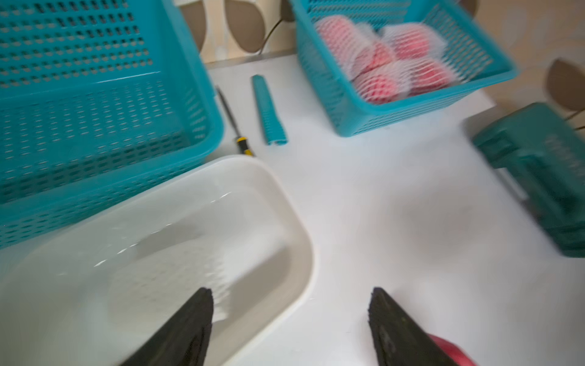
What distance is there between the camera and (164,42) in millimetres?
288

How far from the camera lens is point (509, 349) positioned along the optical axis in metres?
0.264

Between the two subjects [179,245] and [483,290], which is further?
[483,290]

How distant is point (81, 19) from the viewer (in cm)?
25.6

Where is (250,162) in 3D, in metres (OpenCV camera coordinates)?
(-0.047, -0.021, 0.234)

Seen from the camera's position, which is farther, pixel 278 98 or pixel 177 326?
pixel 278 98

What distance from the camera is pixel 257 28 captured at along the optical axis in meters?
0.379

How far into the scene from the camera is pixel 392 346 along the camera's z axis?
74 millimetres

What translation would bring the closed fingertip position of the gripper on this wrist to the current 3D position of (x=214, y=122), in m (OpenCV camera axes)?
(-0.074, -0.104, 0.100)

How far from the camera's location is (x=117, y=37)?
0.912 feet

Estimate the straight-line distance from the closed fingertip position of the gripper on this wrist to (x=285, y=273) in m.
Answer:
0.164

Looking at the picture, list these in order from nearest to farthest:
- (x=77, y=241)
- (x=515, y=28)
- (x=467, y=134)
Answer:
(x=77, y=241) → (x=467, y=134) → (x=515, y=28)

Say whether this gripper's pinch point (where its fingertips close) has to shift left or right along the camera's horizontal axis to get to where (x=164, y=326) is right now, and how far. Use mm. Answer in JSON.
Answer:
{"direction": "left", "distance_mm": 45}

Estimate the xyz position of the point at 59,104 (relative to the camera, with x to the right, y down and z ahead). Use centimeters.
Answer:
(-32.1, -10.0, 28.2)

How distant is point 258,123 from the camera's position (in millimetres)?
330

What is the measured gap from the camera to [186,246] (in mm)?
240

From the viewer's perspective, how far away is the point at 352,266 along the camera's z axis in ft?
0.884

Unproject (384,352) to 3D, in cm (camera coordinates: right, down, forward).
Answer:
(3.7, 6.3, 8.1)

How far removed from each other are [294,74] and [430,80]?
0.769ft

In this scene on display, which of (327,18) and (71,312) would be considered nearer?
(71,312)

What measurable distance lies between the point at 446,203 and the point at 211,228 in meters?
0.365

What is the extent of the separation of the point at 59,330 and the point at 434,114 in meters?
0.619

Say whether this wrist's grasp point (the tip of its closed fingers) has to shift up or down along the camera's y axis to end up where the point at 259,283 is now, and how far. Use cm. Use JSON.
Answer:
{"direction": "down", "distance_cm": 6.1}

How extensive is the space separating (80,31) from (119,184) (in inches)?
9.86

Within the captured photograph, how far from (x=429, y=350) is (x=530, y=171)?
470mm

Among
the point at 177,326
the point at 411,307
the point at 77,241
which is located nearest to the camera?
the point at 177,326

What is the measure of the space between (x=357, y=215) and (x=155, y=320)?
26.7 centimetres
